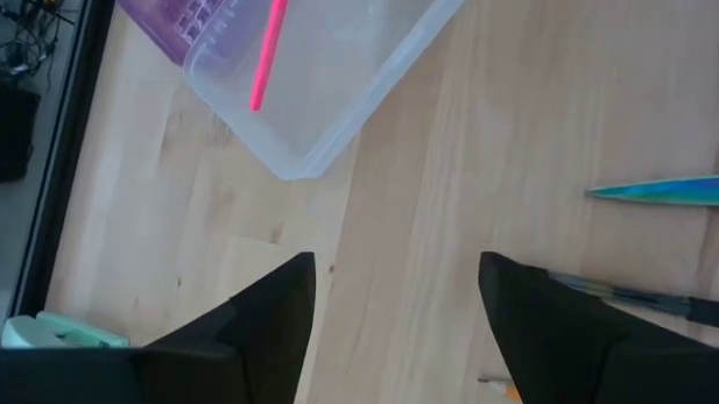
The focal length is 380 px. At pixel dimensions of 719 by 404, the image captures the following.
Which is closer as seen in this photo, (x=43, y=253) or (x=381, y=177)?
(x=381, y=177)

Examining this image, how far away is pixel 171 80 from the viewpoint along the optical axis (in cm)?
33.4

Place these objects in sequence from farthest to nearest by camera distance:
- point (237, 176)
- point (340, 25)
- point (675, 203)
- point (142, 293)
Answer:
point (142, 293) > point (237, 176) > point (340, 25) > point (675, 203)

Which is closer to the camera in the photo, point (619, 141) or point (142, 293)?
point (619, 141)

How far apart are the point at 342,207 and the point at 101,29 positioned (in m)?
0.325

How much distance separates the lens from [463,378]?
8.23 inches

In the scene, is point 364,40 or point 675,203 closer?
point 675,203

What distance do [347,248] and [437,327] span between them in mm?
74

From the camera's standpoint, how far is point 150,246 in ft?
1.049

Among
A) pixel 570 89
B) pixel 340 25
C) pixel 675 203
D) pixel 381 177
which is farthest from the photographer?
pixel 340 25

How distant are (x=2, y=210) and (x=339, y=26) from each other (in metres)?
0.396

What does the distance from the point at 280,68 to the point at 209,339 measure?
0.847 ft

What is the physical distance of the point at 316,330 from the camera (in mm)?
249

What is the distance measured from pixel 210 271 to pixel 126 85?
20.8cm

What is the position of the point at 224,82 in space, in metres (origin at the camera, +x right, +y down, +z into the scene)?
(-0.104, -0.092, 0.290)

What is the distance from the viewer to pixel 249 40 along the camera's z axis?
0.288 metres

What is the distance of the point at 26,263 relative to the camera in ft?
1.172

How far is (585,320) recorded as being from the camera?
0.212ft

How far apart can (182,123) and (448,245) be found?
9.61 inches

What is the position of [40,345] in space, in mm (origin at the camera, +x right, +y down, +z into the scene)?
(-249, 112, 294)

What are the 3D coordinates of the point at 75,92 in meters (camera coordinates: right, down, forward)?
(-0.276, -0.106, 0.366)

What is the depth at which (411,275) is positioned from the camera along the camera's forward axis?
0.228m

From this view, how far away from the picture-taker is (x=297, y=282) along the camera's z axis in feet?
0.282
